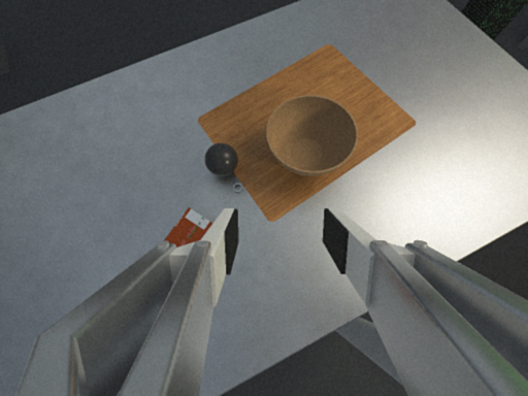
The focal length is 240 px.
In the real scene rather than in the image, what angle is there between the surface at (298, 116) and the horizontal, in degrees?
59
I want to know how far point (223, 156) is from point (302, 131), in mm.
157
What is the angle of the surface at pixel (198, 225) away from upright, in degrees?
90
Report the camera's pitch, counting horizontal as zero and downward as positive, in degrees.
71
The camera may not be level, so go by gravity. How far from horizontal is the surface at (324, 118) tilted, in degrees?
59
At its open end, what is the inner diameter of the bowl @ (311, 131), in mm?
136
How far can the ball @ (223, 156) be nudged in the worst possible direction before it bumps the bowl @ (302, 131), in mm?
58
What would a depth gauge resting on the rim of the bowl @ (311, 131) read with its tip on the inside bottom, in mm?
65
